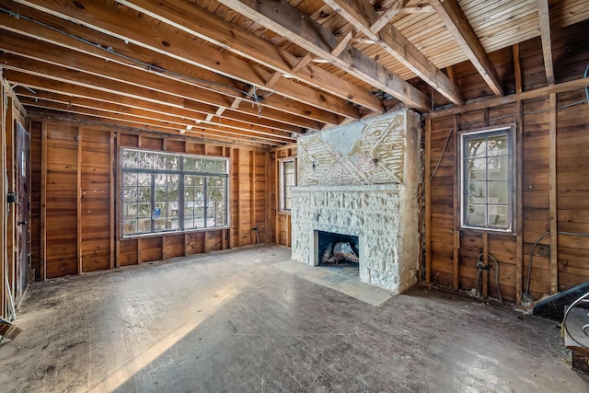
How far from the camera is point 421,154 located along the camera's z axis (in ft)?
13.1

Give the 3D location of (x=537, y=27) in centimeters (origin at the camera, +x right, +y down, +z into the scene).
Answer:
(219, -153, 226)

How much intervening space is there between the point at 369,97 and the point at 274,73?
1.54 metres

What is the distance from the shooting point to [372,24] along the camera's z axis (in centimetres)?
186

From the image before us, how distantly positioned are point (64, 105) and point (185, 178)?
2.40 m

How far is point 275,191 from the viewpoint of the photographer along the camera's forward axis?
717 cm

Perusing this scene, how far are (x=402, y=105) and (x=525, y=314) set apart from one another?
3107mm

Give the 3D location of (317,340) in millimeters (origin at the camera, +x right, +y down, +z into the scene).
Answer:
(224, 1437, 2486)

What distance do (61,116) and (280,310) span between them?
4.84 metres

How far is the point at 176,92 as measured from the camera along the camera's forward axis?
3154 millimetres

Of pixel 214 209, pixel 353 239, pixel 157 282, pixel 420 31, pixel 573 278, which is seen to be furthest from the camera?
pixel 214 209

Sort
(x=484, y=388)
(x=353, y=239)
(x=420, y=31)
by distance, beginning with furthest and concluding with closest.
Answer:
1. (x=353, y=239)
2. (x=420, y=31)
3. (x=484, y=388)

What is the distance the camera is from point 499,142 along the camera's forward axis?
3373 millimetres

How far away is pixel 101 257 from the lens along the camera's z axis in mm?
4762

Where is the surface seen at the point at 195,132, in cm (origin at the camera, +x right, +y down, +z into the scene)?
(-215, -138, 544)

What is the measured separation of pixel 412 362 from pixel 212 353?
1777mm

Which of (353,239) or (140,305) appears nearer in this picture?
(140,305)

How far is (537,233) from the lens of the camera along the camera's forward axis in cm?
304

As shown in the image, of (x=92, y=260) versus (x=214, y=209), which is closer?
(x=92, y=260)

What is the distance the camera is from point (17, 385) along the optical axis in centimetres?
192

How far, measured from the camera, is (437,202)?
151 inches

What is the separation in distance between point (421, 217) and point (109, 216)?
5657 millimetres

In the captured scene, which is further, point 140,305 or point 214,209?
point 214,209
